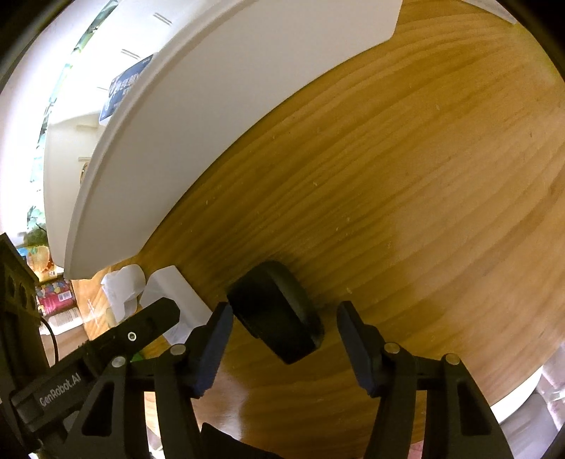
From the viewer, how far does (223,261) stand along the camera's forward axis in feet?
0.47

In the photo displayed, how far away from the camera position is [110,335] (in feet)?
0.24

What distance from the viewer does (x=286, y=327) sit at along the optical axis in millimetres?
110

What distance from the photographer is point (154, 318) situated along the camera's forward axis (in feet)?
0.34

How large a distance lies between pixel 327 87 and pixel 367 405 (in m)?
0.23

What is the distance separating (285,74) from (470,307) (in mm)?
173

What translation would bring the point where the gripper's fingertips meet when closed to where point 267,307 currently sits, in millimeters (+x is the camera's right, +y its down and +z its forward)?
(-11, -7, -19)

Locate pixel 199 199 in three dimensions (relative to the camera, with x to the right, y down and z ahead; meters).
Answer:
(-0.061, -0.035, 0.142)

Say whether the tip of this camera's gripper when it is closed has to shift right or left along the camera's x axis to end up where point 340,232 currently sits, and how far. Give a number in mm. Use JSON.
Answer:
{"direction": "right", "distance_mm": 29}

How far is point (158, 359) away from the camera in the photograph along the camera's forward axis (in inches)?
2.49

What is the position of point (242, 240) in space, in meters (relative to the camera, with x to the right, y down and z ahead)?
(-0.028, -0.006, 0.137)

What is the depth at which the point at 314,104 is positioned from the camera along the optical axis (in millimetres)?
108

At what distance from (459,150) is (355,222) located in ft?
0.27

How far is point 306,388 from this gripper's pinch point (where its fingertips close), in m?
0.07

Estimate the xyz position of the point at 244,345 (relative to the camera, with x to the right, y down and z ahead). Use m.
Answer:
(-0.032, 0.073, 0.154)

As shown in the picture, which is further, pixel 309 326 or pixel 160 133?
pixel 309 326

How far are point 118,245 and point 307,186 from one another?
0.456 ft

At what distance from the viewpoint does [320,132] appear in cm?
11.1

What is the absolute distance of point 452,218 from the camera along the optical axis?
9.7 centimetres

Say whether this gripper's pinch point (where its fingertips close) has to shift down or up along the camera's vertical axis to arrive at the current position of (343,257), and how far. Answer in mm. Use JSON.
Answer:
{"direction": "up", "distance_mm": 32}

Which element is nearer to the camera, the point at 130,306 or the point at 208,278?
the point at 208,278

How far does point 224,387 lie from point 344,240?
174 millimetres

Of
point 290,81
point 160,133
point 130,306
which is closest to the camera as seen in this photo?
point 160,133

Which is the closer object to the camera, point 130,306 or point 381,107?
point 381,107

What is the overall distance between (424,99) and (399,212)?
0.07 m

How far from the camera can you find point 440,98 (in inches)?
3.24

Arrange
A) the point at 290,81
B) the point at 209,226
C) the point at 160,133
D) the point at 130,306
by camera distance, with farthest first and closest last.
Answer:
the point at 130,306
the point at 209,226
the point at 290,81
the point at 160,133
